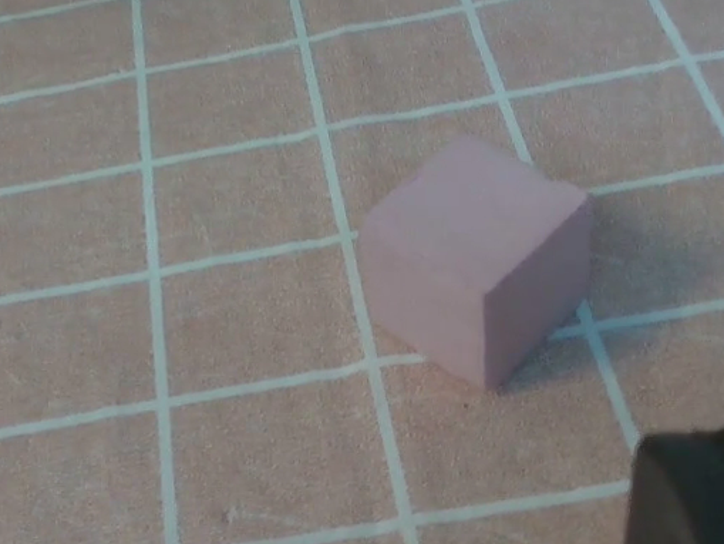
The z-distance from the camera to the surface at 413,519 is 267 mm.
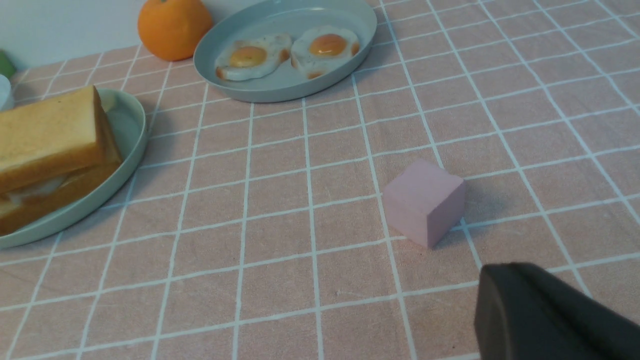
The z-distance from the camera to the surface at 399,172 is 331 mm.
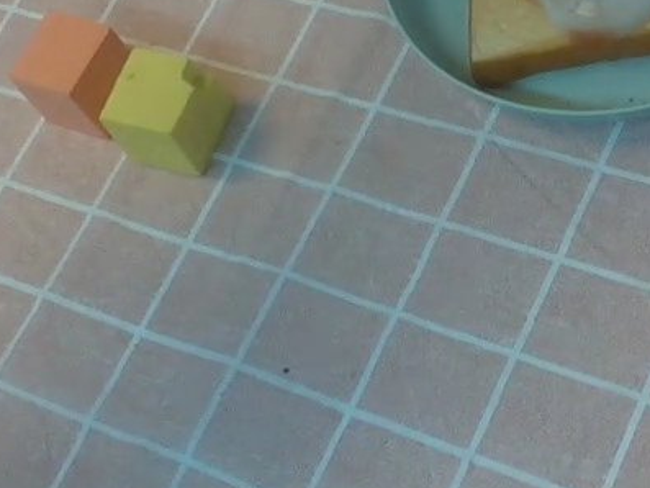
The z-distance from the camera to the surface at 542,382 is 525 mm.
